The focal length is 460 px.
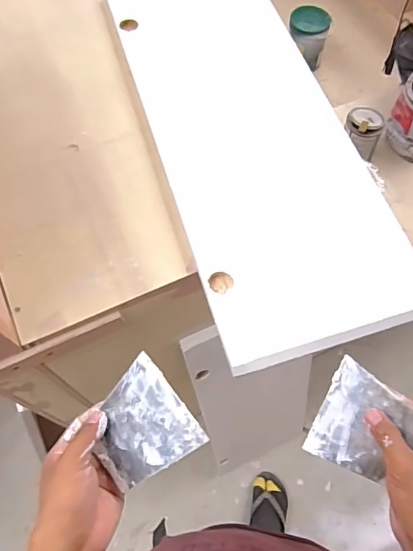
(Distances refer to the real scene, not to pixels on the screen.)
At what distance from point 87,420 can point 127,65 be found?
0.608 meters

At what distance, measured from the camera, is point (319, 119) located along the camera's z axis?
73.3 cm

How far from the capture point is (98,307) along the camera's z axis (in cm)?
61.1

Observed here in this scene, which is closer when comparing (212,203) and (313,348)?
(313,348)

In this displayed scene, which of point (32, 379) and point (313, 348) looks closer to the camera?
point (313, 348)

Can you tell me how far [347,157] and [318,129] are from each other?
0.236ft

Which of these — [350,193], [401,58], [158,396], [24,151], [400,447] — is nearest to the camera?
[400,447]

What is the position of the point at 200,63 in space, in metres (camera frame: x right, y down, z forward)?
(-0.009, -0.370, 0.807)

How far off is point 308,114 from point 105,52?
0.378 m

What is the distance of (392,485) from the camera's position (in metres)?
0.385

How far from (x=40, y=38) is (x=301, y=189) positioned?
0.565 m

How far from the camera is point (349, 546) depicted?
4.268ft

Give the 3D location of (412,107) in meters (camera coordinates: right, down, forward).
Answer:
(0.559, -0.457, 1.228)

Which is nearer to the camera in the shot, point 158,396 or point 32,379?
point 158,396

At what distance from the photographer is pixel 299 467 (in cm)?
141.4

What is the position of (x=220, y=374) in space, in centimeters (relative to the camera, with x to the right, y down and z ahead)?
(4.3, 30.0, 137.4)

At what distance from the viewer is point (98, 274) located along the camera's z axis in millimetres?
635

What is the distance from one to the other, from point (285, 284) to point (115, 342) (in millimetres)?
309

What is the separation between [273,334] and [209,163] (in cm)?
29.2

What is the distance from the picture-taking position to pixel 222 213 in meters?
0.666

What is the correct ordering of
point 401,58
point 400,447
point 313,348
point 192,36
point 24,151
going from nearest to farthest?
point 400,447, point 313,348, point 24,151, point 192,36, point 401,58

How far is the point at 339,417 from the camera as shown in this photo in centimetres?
45.6

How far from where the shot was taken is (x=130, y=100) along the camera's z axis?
30.22 inches
